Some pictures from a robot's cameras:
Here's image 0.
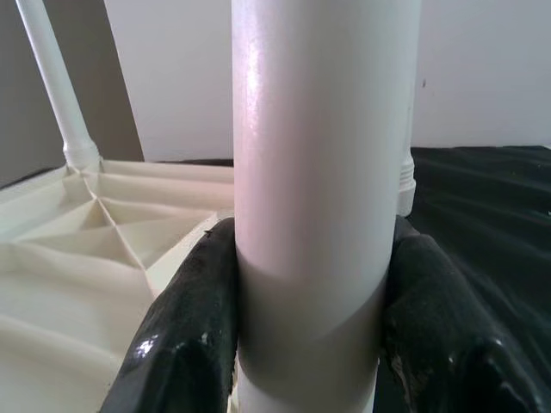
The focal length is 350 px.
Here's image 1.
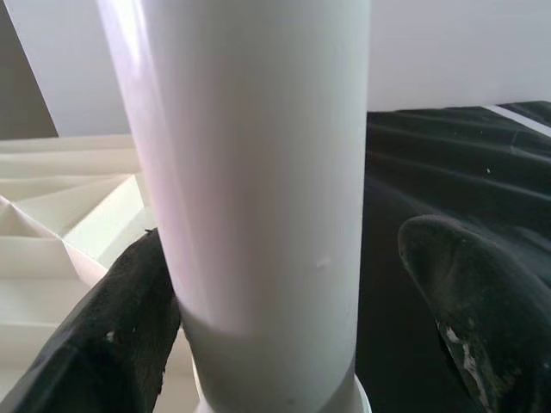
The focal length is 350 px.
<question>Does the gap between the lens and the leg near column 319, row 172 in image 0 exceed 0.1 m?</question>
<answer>no</answer>
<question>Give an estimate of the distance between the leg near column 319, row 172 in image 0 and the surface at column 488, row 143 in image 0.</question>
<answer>Approximately 0.579 m.</answer>
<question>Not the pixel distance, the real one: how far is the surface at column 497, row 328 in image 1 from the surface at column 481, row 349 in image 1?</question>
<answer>That's roughly 0.006 m.</answer>
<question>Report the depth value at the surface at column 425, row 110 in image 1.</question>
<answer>Close to 0.527 m.</answer>
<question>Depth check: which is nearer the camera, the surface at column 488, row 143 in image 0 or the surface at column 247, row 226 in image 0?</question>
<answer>The surface at column 247, row 226 in image 0, it seems.</answer>
